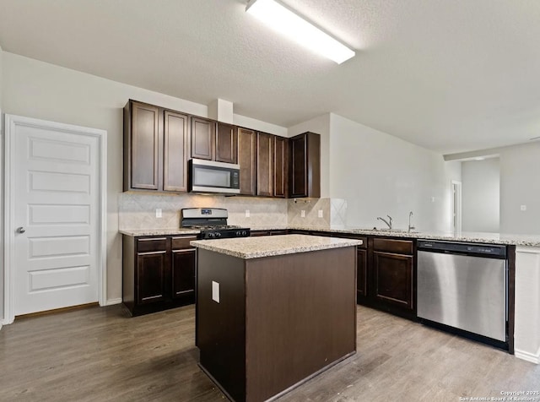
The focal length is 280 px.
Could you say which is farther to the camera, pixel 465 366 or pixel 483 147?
pixel 483 147

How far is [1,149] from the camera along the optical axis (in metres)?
2.75

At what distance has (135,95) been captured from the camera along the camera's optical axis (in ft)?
11.8

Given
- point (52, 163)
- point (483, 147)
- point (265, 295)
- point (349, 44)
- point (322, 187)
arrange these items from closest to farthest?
point (265, 295), point (349, 44), point (52, 163), point (322, 187), point (483, 147)

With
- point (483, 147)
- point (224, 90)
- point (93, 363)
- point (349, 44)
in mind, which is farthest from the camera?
point (483, 147)

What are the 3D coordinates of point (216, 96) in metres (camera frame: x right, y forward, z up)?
(-0.74, 3.87, 1.44)

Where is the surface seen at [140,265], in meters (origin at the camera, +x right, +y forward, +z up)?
(-1.40, 3.02, -0.70)

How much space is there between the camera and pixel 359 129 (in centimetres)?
496

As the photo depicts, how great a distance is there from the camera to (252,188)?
430 centimetres

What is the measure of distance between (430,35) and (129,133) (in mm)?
3187

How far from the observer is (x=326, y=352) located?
200cm

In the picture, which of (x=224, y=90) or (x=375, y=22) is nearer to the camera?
(x=375, y=22)

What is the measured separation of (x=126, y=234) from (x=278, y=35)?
2.61 metres

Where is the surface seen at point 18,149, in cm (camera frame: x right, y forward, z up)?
(-260, 290, 54)

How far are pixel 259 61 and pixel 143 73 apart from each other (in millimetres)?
1389

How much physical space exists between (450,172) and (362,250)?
6090 mm

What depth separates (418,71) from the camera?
120 inches

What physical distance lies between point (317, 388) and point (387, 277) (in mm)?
1715

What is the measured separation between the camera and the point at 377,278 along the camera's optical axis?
3242 mm

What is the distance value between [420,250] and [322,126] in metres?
2.52

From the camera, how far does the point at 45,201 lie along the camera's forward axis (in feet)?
10.0

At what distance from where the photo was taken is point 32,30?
2.49 metres

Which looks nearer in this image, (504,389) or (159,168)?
(504,389)
